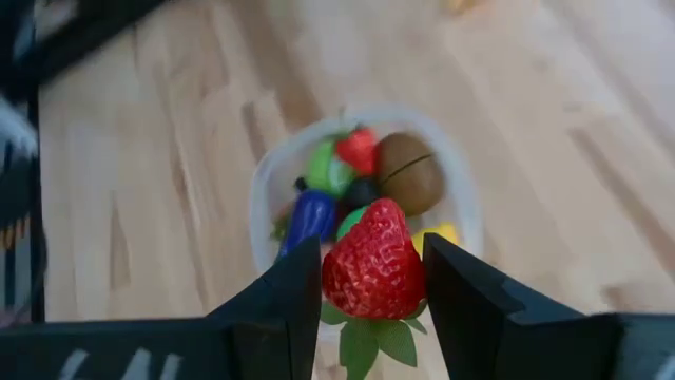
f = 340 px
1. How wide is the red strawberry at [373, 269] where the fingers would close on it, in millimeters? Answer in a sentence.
A gripper closing on the red strawberry at [373, 269] needs an opening of about 29 mm.
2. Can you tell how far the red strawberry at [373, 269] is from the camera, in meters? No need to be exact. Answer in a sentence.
The red strawberry at [373, 269] appears at a camera distance of 0.10 m.
